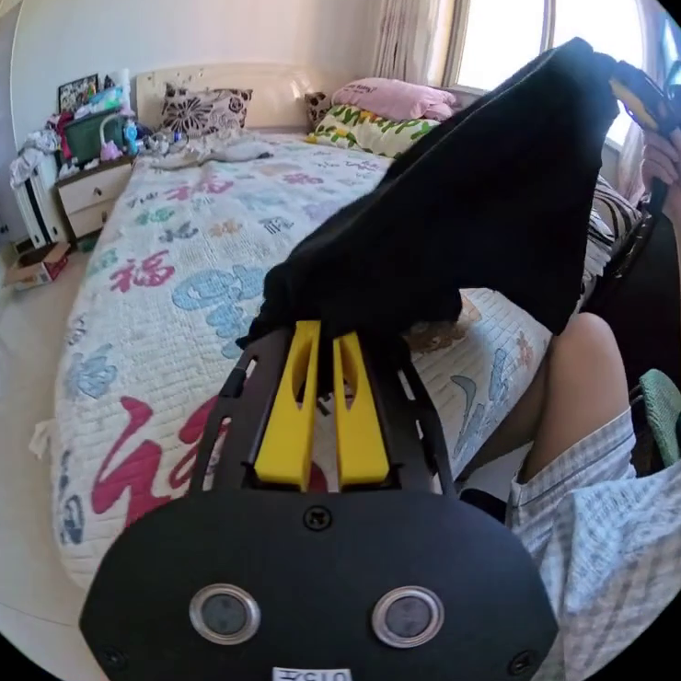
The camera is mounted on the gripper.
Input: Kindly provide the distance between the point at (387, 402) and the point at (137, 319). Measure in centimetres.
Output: 33.6
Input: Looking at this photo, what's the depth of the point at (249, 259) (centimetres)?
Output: 38.4
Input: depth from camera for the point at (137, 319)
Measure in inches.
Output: 10.6
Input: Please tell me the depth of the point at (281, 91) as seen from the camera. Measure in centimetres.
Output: 142.2
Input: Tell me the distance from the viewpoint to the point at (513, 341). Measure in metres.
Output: 0.346
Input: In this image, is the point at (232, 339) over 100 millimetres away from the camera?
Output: Yes
